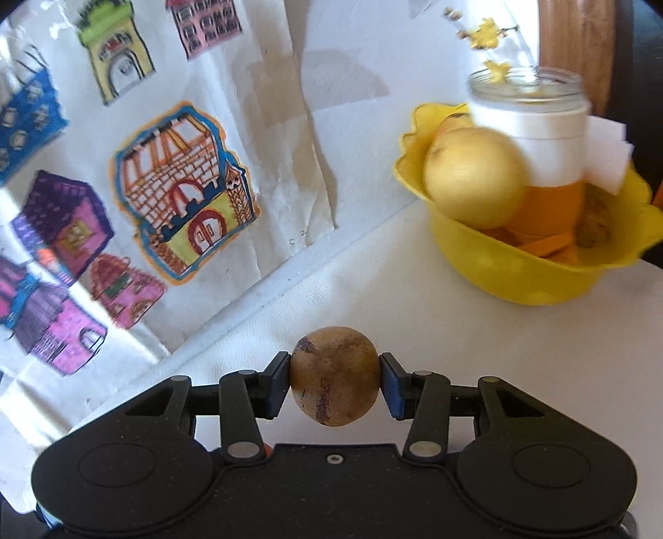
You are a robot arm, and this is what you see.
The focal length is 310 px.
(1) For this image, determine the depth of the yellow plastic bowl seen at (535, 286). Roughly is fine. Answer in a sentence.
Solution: The range from the camera to the yellow plastic bowl seen at (535, 286) is 18 cm.
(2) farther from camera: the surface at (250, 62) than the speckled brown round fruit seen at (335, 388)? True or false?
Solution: True
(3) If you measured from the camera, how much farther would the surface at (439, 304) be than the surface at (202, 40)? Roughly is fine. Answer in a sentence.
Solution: The surface at (439, 304) is more remote from the camera than the surface at (202, 40) by 12 cm.
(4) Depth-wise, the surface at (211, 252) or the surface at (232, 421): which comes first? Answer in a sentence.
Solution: Between the surface at (211, 252) and the surface at (232, 421), the lens is nearest to the surface at (232, 421).
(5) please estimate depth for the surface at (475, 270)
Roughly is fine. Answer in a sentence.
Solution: The estimated depth of the surface at (475, 270) from the camera is 21 cm.
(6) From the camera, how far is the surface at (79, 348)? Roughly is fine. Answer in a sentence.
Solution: Seen from the camera, the surface at (79, 348) lies at a depth of 17 cm.
